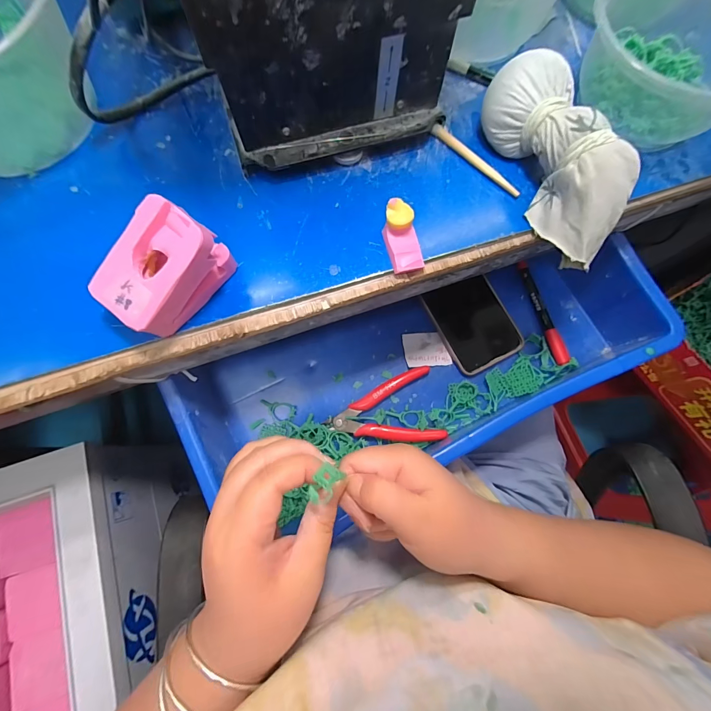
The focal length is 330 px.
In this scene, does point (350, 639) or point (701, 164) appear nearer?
point (350, 639)

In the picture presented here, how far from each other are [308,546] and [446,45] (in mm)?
313

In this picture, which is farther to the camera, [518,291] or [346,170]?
[518,291]

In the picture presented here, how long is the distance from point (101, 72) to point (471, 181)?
1.049 ft

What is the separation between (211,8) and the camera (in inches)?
6.22

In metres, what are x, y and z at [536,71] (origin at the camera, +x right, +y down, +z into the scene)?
(0.120, -0.189, 0.220)

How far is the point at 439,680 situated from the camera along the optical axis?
152mm

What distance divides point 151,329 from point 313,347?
0.18 m

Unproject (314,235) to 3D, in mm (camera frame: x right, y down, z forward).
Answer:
(-30, -87, 239)

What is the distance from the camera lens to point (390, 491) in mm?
177

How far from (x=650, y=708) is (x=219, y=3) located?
36.2cm

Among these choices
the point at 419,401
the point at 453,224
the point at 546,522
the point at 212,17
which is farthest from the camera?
the point at 419,401

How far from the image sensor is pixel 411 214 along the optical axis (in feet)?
0.74

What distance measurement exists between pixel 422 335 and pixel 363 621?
0.838 ft

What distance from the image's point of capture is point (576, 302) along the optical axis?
37.0 cm

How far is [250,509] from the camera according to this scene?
166 millimetres

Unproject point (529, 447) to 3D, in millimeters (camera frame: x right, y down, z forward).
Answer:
(196, 104, 371)

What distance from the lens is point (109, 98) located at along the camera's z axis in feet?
0.89

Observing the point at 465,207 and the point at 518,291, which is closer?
the point at 465,207

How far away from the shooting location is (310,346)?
35.7 centimetres

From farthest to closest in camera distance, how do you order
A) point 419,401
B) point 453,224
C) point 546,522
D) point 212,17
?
point 419,401
point 453,224
point 546,522
point 212,17

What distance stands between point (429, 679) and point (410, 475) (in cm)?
8.9

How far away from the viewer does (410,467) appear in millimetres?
193
